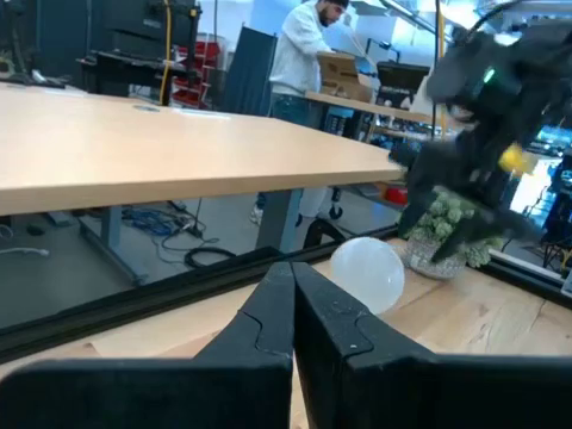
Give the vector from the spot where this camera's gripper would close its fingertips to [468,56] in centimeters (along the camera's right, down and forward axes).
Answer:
(17.9, -17.7, 28.6)

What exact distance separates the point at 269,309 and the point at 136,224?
2.48m

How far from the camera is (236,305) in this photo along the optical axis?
0.45 meters

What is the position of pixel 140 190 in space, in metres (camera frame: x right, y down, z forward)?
(-0.172, -0.029, 0.442)

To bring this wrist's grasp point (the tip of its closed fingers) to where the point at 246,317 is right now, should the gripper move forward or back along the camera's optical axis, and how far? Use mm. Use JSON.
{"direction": "back", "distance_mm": 38}

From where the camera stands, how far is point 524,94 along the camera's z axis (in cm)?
39.7

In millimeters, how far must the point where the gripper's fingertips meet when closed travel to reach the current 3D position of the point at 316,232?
595

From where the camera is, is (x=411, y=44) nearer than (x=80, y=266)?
No

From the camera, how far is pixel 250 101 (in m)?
2.99

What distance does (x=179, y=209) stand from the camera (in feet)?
9.08

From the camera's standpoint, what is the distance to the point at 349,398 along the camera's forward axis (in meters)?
0.06

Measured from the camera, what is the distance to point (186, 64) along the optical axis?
2.70 meters

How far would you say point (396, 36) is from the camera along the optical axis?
4714 mm

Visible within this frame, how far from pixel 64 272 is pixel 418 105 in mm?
2090

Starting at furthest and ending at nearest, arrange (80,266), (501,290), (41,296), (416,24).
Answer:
(416,24), (80,266), (41,296), (501,290)

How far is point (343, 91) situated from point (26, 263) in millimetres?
2144

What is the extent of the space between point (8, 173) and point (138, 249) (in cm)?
176.9

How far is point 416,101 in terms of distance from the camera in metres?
2.33

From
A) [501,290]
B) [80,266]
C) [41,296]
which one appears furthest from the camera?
[80,266]

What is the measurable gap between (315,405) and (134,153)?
560 mm

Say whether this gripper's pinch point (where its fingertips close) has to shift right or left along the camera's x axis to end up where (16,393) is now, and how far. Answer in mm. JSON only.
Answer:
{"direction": "left", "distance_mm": 27}

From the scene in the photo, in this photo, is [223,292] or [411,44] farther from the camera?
[411,44]

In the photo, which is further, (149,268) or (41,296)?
(149,268)

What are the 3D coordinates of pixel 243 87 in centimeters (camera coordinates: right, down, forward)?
(-33.8, -99.7, 302.3)

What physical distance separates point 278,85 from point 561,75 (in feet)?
8.17

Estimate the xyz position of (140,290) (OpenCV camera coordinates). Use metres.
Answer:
(-0.166, 0.086, 0.425)

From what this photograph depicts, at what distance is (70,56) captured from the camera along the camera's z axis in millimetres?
2354
